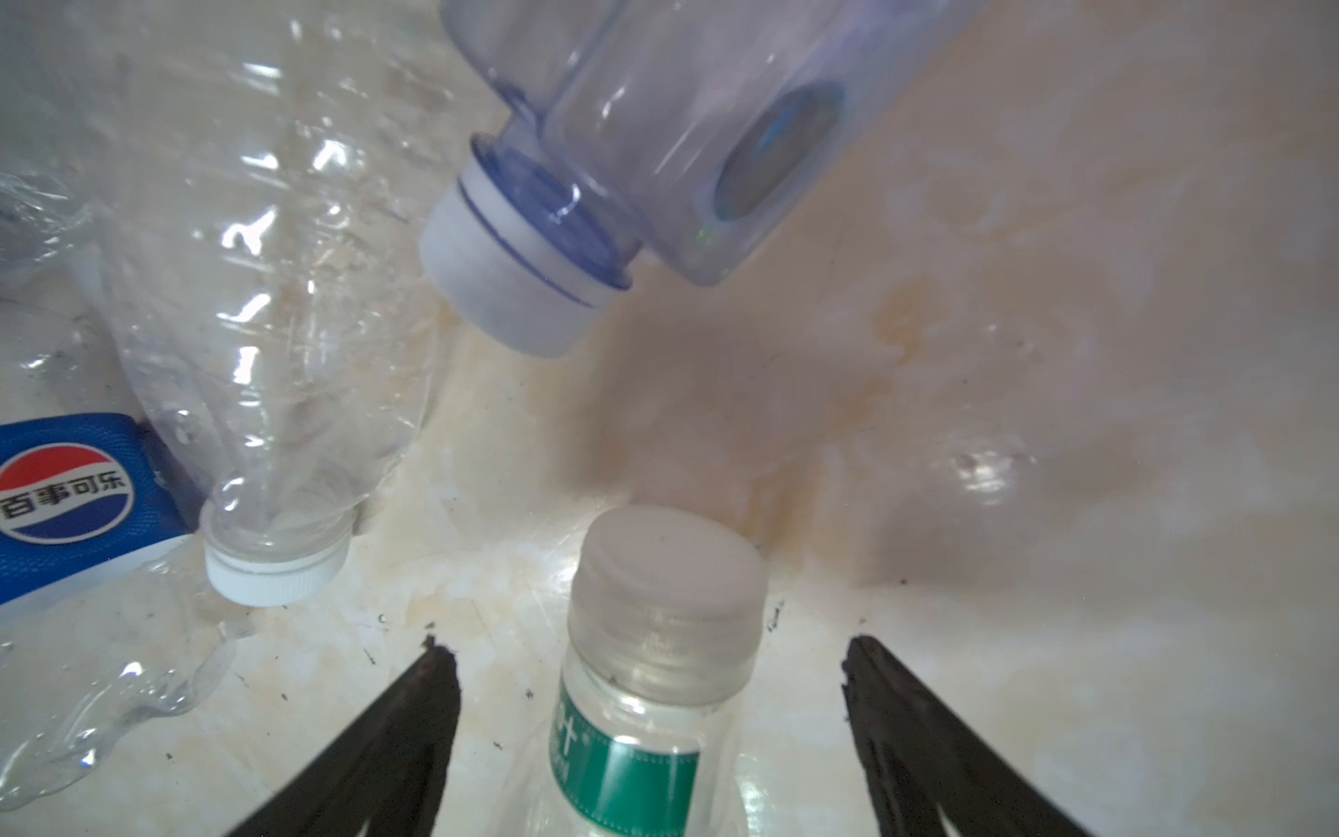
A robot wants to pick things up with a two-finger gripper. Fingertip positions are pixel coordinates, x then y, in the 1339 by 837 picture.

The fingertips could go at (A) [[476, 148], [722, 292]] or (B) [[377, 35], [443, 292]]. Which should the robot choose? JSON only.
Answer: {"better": "A", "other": "misses"}

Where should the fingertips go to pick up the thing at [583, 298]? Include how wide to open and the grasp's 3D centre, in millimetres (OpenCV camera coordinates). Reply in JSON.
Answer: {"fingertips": [[517, 377], [637, 60]], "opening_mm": 65, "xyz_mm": [-17, -32, 98]}

